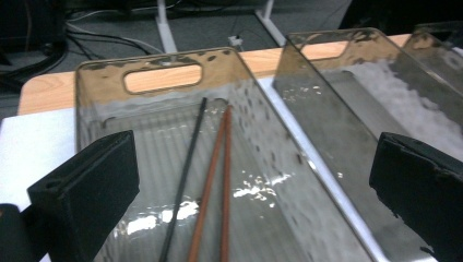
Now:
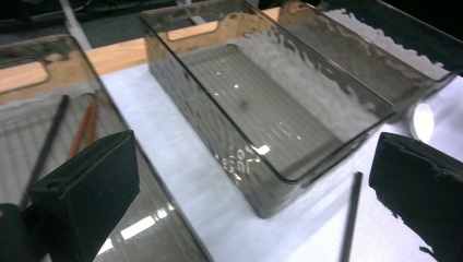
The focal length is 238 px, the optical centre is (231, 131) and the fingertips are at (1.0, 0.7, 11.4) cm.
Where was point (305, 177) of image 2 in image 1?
out of view
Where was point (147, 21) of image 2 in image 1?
[293, 41]
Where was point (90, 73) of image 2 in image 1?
[237, 81]
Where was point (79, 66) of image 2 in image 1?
[228, 74]
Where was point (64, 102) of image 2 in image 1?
[204, 103]
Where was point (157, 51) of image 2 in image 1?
[294, 69]
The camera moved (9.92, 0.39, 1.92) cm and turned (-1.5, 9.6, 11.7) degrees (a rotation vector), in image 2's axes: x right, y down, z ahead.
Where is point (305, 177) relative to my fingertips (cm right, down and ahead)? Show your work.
Same point in image 1: out of view, so can't triangulate
Depth ~ 16.6 cm
Right of the camera = (x - centre x) * depth / focal length = (305 - 231) * 16.6 / 238 = 5.2 cm
Down from the camera = (y - centre y) * depth / focal length = (177 - 131) * 16.6 / 238 = 3.2 cm
Offset = (right, down, depth) - fingertips = (5.2, 3.2, 16.6) - (1.0, 0.7, 11.4) = (4.2, 2.5, 5.2) cm
Would closing now pinch that exact spot? no
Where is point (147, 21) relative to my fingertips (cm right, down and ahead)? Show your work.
Same point in image 1: (293, 41)
Lens distortion: small
With the camera's turn undone = (293, 41) rotated by (1.5, -9.6, -11.7) degrees = (233, 29)
Parallax in x = 233 - 147 = 86 px
Pixels from centre = 233 - 231 = 2 px
Depth = (focal length * move right - pixels from centre * move ahead) / parallax = (238 * 9.92 - 2 * 1.92) / 86 = (2360.96 - 3.84) / 86 = 2357.12 / 86 = 27.4 cm
Right of the camera = (x - centre x) * depth / focal length = (147 - 231) * 27.4 / 238 = -9.7 cm
Down from the camera = (y - centre y) * depth / focal length = (21 - 131) * 27.4 / 238 = -12.7 cm
Offset = (right, down, depth) - fingertips = (-9.7, -12.7, 27.4) - (1.0, 0.7, 11.4) = (-10.7, -13.4, 16.0) cm
Would closing now pinch that exact spot? no
